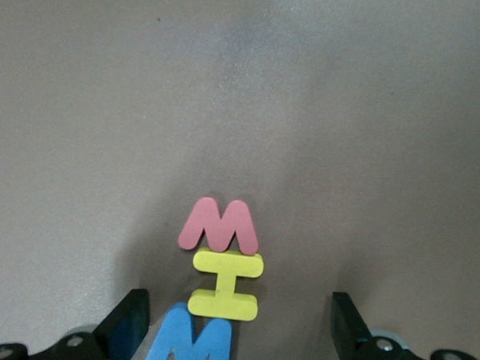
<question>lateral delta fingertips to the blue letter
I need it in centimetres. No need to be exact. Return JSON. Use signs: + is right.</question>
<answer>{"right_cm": -3}</answer>
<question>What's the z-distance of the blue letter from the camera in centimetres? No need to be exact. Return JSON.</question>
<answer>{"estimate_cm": 14}</answer>
